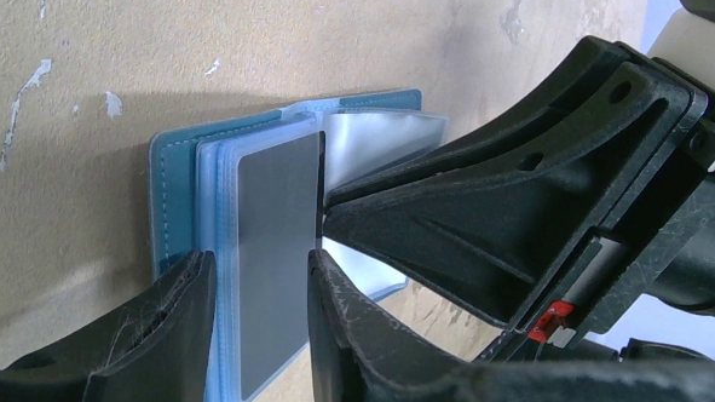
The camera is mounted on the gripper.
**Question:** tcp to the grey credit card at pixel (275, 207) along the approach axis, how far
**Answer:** About 0.031 meters along the axis.

